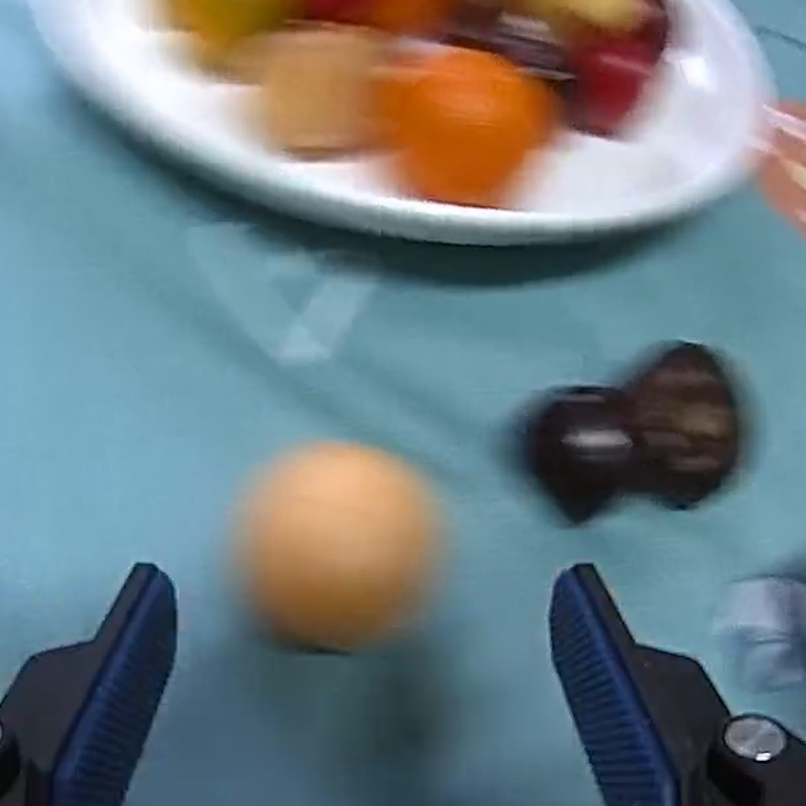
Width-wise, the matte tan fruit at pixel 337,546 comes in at 4.1 centimeters.
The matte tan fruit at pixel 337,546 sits 15.1 centimeters from the camera.
